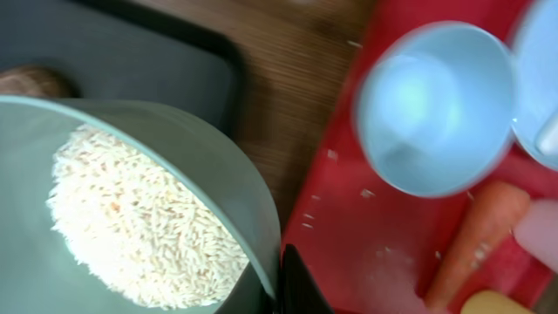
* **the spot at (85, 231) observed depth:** 13.4 cm
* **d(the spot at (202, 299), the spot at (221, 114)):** 13.3 cm
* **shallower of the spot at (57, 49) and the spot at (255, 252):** the spot at (255, 252)
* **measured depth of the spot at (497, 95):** 21.3 cm
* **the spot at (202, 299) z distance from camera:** 13.9 cm
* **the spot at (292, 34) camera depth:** 21.5 cm
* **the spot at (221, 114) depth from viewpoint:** 22.2 cm
